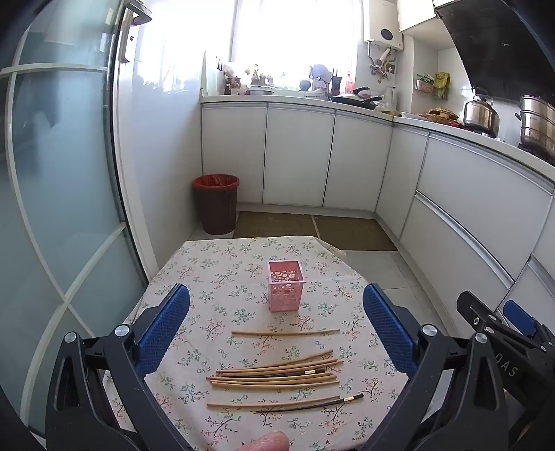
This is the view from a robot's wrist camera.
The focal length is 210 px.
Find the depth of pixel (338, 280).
~582 millimeters
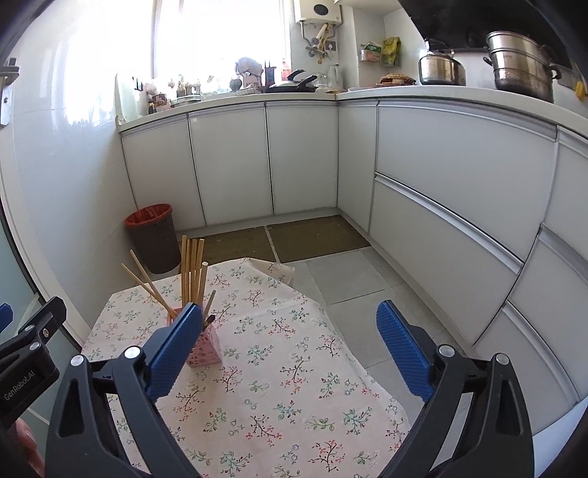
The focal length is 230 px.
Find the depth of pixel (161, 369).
~67 millimeters
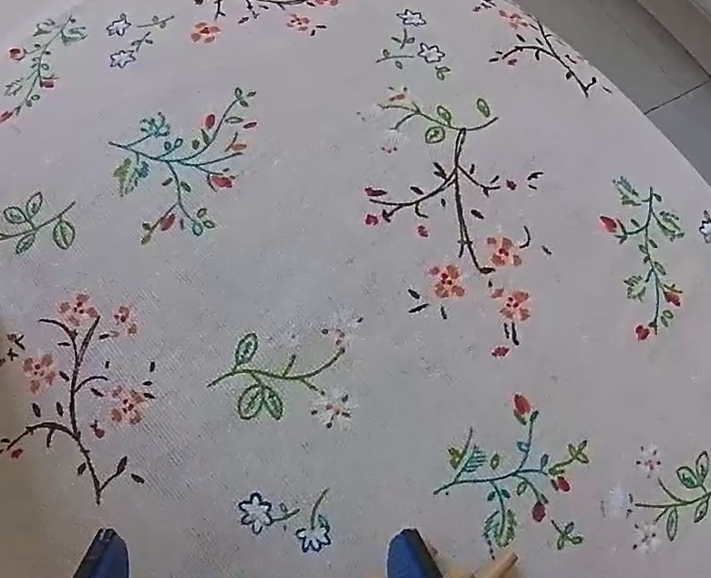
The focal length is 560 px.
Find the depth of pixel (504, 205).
~163 millimeters
